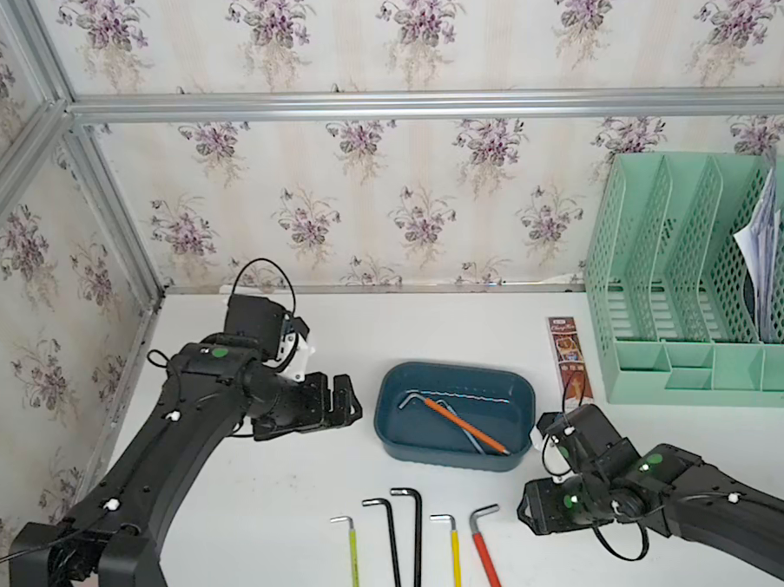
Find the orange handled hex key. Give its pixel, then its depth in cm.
(430, 401), 105.0 cm
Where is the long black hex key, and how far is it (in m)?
(419, 496), 0.945 m
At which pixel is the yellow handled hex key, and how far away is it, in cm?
(455, 546), 90.2 cm
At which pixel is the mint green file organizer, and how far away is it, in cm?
(702, 283), 124.2 cm
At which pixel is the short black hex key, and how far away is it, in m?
(385, 502), 0.945 m
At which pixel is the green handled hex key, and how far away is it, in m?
(352, 533), 0.916 m
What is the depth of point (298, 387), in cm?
75.7
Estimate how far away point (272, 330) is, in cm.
70.8
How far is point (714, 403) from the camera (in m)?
1.06
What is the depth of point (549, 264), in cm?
124.5
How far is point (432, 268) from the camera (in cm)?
124.3
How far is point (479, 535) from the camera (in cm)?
90.9
